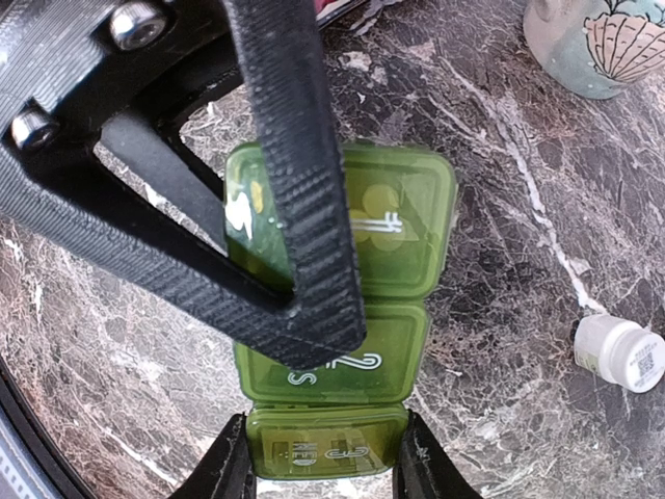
1. State the position of the floral mug relative to the fingertips of the gripper as x, y, z values in cm, with the camera axes being x right, y down, z forward.
(12.0, -14.2, 1.3)
